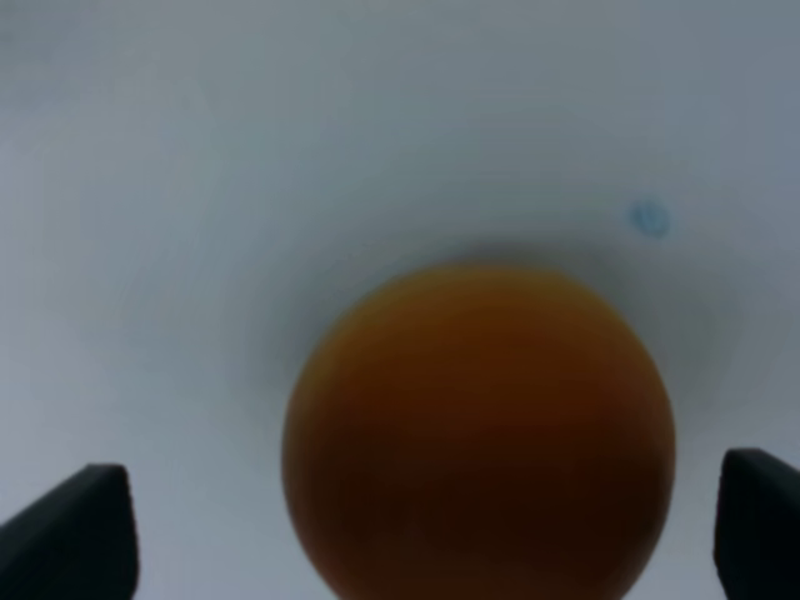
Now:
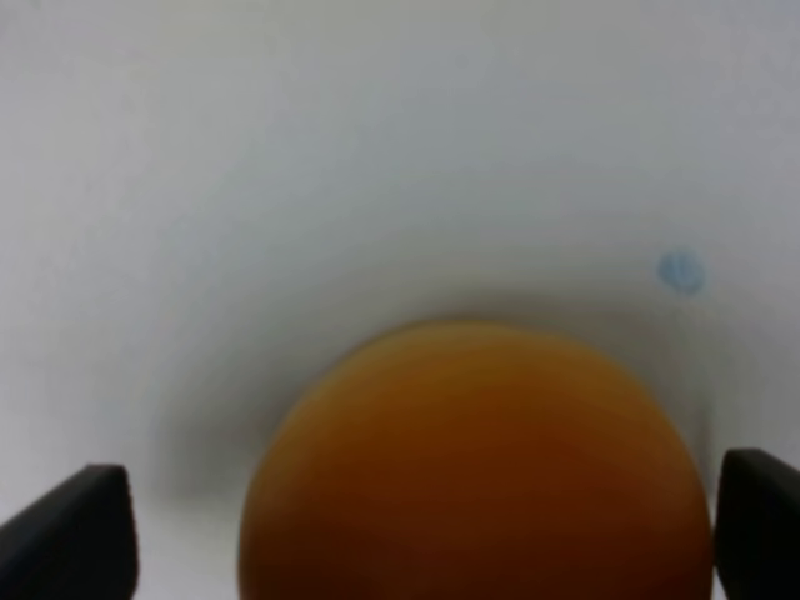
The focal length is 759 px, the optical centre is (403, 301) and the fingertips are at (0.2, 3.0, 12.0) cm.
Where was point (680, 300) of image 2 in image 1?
[650, 243]
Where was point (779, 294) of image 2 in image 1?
[736, 234]
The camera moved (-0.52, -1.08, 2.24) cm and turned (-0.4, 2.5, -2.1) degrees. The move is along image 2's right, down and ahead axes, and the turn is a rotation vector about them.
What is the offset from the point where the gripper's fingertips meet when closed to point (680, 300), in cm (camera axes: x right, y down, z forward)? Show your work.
Same point in image 1: (650, 243)
Lens distortion: small
Without the rotation = (650, 243) rotated by (0.4, -2.5, 2.1) degrees = (616, 247)
Disparity in x = 616 − 680 = -64 px
Pixels from centre = 616 − 403 = 213 px
Depth = (focal length × move right − pixels from centre × move ahead) / disparity = (759 × (-0.52) − 213 × 2.24) / (-64) = (-394.68 − 477.12) / (-64) = -871.8 / (-64) = 13.6 cm
Right of the camera = (x − centre x) × depth / focal length = (680 − 403) × 13.6 / 759 = 5.0 cm
Down from the camera = (y − centre y) × depth / focal length = (300 − 301) × 13.6 / 759 = 0.0 cm
Offset = (right, down, depth) − fingertips = (5.0, 0.0, 13.6) − (0.2, 3.0, 12.0) = (4.8, -3.0, 1.6) cm
Between the fingers? no
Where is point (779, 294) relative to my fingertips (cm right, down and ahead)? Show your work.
Same point in image 1: (736, 234)
Lens distortion: small
Without the rotation = (736, 234) rotated by (0.4, -2.5, 2.1) degrees = (700, 241)
Disparity in x = 700 − 779 = -79 px
Pixels from centre = 700 − 403 = 297 px
Depth = (focal length × move right − pixels from centre × move ahead) / disparity = (759 × (-0.52) − 297 × 2.24) / (-79) = (-394.68 − 665.28) / (-79) = -1059.96 / (-79) = 13.4 cm
Right of the camera = (x − centre x) × depth / focal length = (779 − 403) × 13.4 / 759 = 6.6 cm
Down from the camera = (y − centre y) × depth / focal length = (294 − 301) × 13.4 / 759 = -0.1 cm
Offset = (right, down, depth) − fingertips = (6.6, -0.1, 13.4) − (0.2, 3.0, 12.0) = (6.4, -3.1, 1.4) cm
Between the fingers? no
